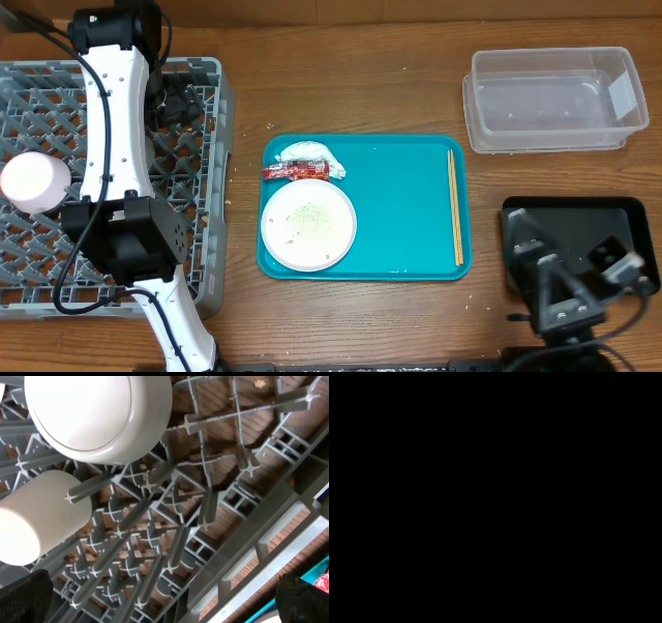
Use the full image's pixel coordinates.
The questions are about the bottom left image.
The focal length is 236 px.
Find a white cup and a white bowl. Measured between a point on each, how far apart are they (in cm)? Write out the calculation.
White cup: pixel (30, 516), depth ≈ 19.7 cm
White bowl: pixel (100, 411), depth ≈ 16.7 cm
Offset in the image plane ≈ 10.2 cm
Depth offset = 19.7 − 16.7 = 3.0 cm
Distance = √(offset in the image plane² + depth offset²) = √(10.2² + 3.0²) = 10.6 cm
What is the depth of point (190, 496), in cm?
25.9
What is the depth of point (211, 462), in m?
0.250
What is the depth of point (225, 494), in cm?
24.8
